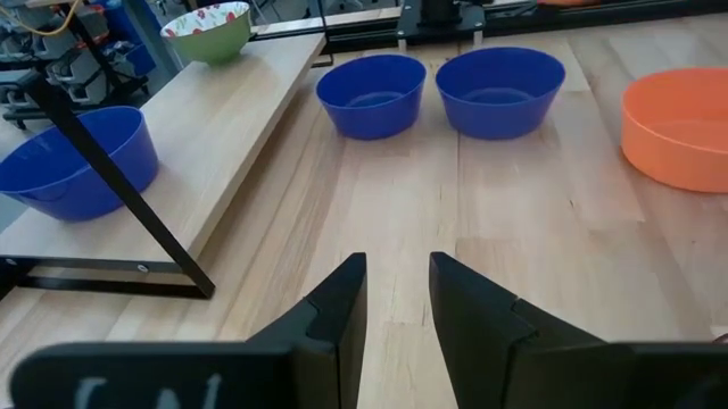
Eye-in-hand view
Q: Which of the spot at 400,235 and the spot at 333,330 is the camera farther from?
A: spot at 400,235
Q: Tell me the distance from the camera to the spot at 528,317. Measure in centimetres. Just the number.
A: 6.6
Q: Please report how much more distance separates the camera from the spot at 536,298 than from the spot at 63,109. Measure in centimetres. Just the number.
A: 7.0
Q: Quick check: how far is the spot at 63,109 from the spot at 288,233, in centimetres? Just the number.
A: 17.9
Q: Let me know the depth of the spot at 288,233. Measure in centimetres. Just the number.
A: 31.9
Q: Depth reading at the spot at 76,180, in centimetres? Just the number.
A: 27.5
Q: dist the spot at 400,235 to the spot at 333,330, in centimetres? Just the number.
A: 23.6
